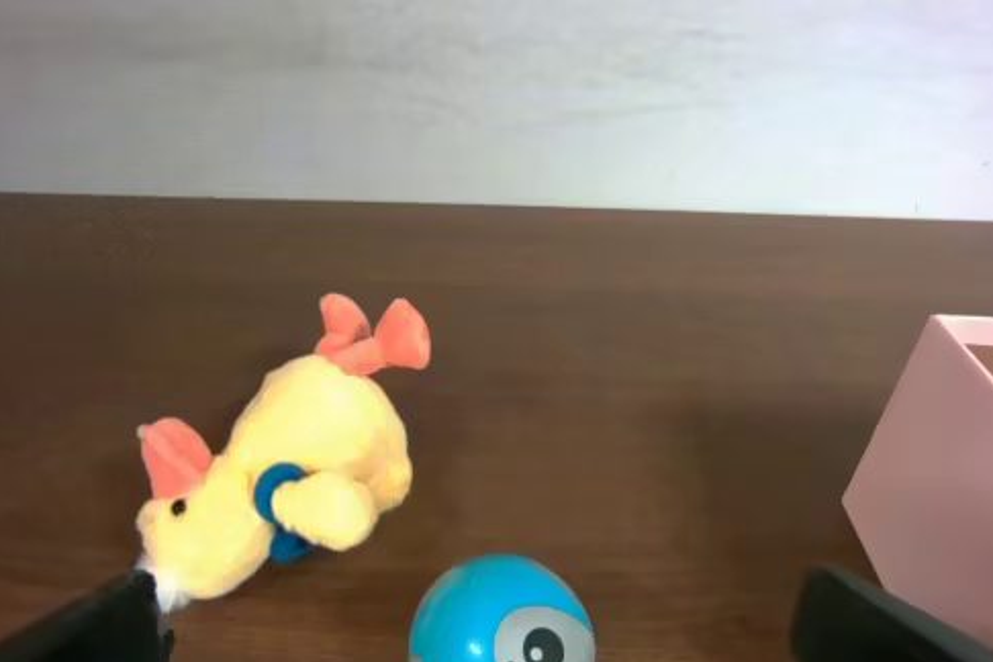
How much lateral travel brings the tool tip in line with the container at pixel (975, 513)? No need to be exact.

right by 0.17 m

Determine if the end effector, advanced 0.06 m along its pointing direction, would still be short of the container at pixel (975, 513). Write 1 for yes and 0 for no.

1

